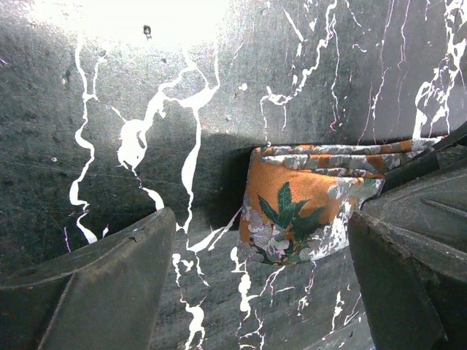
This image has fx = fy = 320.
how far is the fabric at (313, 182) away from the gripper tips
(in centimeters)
Approx. 2.9cm.
